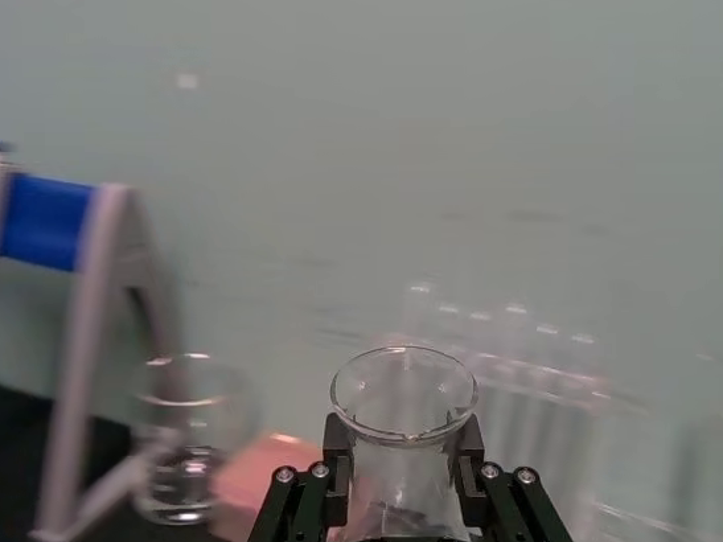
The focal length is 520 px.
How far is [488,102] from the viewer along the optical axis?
37.9 cm

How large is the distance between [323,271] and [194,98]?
0.191 m

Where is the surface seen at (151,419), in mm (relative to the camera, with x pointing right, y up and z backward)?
(-164, -116, -411)

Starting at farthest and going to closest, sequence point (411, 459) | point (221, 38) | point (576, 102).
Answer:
point (221, 38)
point (576, 102)
point (411, 459)

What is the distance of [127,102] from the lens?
0.486m

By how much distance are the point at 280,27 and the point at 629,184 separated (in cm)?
29.6

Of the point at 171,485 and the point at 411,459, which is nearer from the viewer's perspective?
the point at 411,459

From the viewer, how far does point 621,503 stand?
1.341 feet

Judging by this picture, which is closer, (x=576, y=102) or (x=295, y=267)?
(x=576, y=102)

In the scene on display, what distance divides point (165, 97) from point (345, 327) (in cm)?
26.2

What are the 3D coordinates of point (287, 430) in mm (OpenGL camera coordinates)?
(-71, -153, -503)

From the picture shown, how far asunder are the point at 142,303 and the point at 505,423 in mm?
320

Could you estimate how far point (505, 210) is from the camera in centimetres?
39.2

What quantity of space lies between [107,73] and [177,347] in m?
0.266

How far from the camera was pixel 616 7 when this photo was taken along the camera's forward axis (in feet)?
1.114

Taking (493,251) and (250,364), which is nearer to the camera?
(493,251)

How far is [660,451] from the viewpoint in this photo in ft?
1.285

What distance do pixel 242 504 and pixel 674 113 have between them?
427mm

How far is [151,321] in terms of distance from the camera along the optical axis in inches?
18.16

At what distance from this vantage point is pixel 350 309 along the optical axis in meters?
0.454

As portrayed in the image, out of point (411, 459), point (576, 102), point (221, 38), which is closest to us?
point (411, 459)

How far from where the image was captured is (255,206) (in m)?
0.464

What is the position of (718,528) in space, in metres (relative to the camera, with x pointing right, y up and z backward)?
(0.274, -0.197, -0.389)
